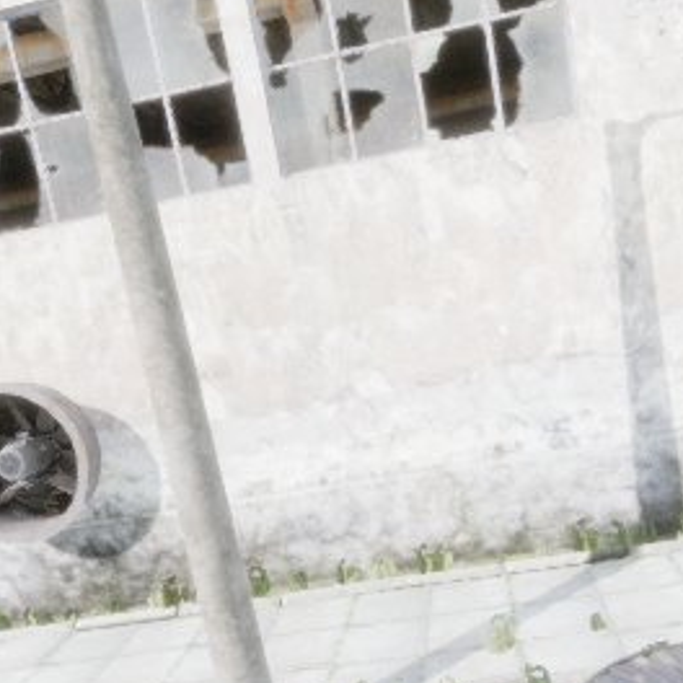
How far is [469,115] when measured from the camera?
2834 centimetres

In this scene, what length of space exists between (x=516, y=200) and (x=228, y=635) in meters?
6.47

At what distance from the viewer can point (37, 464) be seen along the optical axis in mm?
11422

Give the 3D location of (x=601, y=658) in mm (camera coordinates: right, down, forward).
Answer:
(2533, 3083, 7574)

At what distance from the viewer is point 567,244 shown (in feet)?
34.5

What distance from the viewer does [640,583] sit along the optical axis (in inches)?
363

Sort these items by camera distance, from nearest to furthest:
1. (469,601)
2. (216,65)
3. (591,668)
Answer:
(591,668) → (469,601) → (216,65)

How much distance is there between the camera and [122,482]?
457 inches

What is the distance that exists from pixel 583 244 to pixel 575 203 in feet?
1.66

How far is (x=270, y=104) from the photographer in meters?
11.0

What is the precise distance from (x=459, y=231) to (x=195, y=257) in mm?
3434

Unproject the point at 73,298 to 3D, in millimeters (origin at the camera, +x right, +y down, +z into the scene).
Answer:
(-3572, -491, 11478)

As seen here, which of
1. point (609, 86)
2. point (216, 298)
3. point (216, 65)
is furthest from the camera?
point (216, 65)

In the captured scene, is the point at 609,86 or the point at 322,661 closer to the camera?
the point at 322,661

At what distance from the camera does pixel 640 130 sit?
10292 mm

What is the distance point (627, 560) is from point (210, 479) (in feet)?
19.4

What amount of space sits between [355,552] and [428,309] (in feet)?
11.4

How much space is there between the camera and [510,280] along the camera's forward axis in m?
10.6

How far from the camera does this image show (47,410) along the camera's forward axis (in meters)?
11.0

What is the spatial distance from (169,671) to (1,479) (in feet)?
14.9

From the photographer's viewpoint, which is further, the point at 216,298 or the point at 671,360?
the point at 216,298

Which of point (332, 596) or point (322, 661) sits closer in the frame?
point (322, 661)

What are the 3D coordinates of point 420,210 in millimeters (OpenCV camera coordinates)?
(1011, -1559, 10733)
